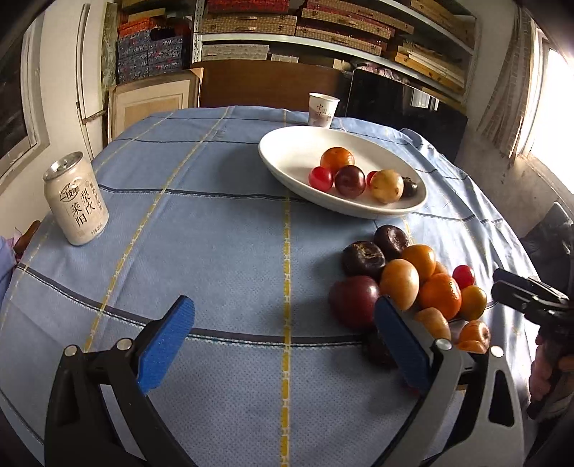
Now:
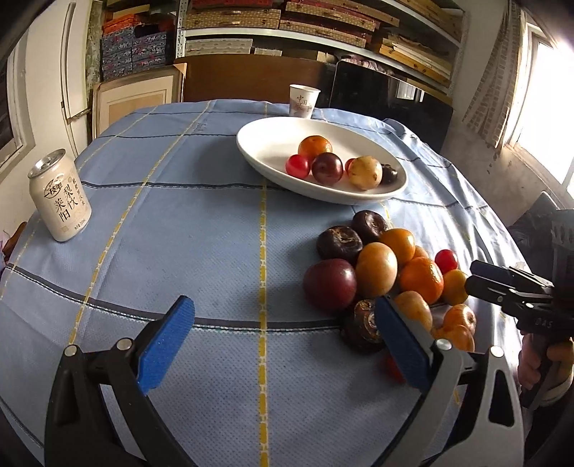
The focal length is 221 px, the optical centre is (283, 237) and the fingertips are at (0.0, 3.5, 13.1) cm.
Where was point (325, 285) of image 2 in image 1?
[350, 301]
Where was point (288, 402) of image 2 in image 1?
[310, 416]
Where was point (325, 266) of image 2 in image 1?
[351, 283]
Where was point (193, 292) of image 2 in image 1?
[216, 305]
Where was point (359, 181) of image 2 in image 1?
[381, 195]
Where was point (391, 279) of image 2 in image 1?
[414, 296]
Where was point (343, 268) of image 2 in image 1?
[368, 285]
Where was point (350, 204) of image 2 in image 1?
[372, 218]
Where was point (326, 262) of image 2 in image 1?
[352, 279]
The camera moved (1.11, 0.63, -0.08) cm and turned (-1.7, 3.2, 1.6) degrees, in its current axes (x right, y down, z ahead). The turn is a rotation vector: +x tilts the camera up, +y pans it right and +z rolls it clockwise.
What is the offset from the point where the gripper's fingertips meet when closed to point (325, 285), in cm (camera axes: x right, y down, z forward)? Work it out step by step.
Same point in image 1: (350, 301)
Lens distortion: too large to triangulate
Estimated depth: about 14.7 cm
Right of the camera = (x - centre x) * depth / focal length = (325 - 283) * 14.7 / 221 = 2.8 cm
Down from the camera = (y - centre y) * depth / focal length = (285 - 237) * 14.7 / 221 = 3.2 cm
From the fingertips = (right, down, depth) - fingertips = (2.8, 3.2, 14.7) - (0.0, 3.5, 13.1) = (2.8, -0.3, 1.6) cm
Between the fingers? no
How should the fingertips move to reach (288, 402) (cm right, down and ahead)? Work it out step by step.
Same point in image 1: (310, 416)
Lens distortion: too large to triangulate
Estimated depth: about 11.1 cm
Right of the camera: about 0.3 cm
Down from the camera: about 10.5 cm
From the fingertips = (right, down, depth) - fingertips = (0.3, 10.5, 11.1) - (0.0, 3.5, 13.1) = (0.3, 7.0, -2.0) cm
Between the fingers? no
